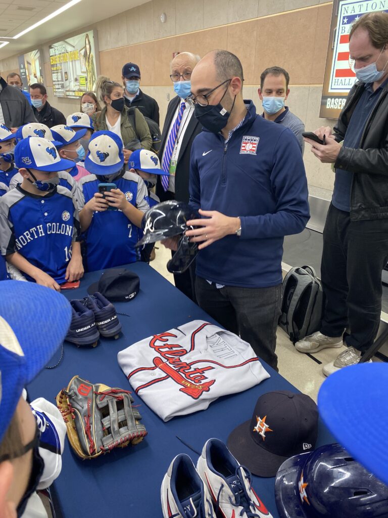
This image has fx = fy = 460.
(1) Depth estimate for the blue and white baseball cap seen at x=40, y=155, please.
[a] 0.4 m [b] 1.1 m [c] 0.7 m [d] 2.0 m
Solution: d
(2) More than 0.9 m between the camera and the child wearing face mask seen at x=110, y=206?
[a] No [b] Yes
Solution: b
(3) If you measured straight from the baseball glove seen at x=98, y=417 to the blue and white baseball cap seen at x=40, y=155 with a ruler, what would you get?
[a] 0.8 m [b] 1.2 m
Solution: b
